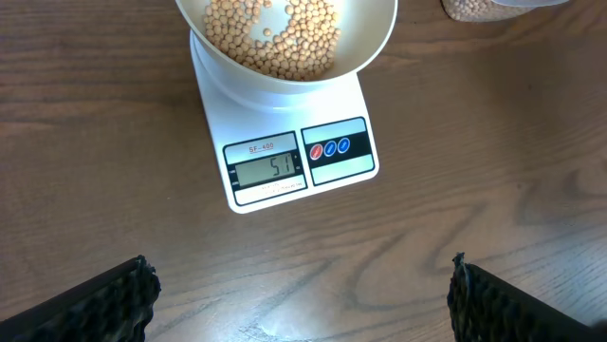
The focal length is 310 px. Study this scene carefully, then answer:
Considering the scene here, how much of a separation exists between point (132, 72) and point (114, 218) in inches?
5.12

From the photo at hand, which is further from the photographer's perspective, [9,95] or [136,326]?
[9,95]

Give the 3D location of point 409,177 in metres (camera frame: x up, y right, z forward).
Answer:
(-0.006, 0.112, 0.335)

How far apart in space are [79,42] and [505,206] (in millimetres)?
473

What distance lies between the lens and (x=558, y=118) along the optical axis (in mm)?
405

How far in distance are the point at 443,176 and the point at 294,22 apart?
22.7cm

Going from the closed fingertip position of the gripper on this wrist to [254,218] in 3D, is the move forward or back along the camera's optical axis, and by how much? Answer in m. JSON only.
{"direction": "forward", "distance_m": 0.192}

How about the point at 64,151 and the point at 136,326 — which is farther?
the point at 64,151

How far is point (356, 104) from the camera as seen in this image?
304 mm

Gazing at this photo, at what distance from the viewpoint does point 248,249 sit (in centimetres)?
28.2

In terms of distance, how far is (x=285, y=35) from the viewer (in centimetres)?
27.1

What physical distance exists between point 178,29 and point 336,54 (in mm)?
152

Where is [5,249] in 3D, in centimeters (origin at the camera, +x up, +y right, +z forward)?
(-6.0, -23.1, 23.5)

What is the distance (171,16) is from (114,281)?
11.38 inches

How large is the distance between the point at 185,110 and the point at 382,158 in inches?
7.99

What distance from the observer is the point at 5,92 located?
24.8cm

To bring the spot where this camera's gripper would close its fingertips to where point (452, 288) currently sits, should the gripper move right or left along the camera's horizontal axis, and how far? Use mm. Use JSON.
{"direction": "right", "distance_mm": 48}

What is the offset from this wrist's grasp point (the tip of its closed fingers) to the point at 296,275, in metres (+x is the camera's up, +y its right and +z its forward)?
(-0.064, -0.008, 0.195)

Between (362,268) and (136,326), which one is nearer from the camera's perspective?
(136,326)

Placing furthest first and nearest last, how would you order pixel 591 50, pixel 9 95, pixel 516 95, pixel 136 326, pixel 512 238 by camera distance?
pixel 591 50, pixel 516 95, pixel 512 238, pixel 9 95, pixel 136 326

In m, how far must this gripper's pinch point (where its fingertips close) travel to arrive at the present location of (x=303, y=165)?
0.20

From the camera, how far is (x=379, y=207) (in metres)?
0.32

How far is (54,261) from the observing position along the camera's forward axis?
242 mm

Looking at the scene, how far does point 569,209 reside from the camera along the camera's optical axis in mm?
388

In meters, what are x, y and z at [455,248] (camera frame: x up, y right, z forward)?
(-0.084, 0.165, 0.338)

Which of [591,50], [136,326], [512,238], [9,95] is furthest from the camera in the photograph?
[591,50]

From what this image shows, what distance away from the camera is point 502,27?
402 millimetres
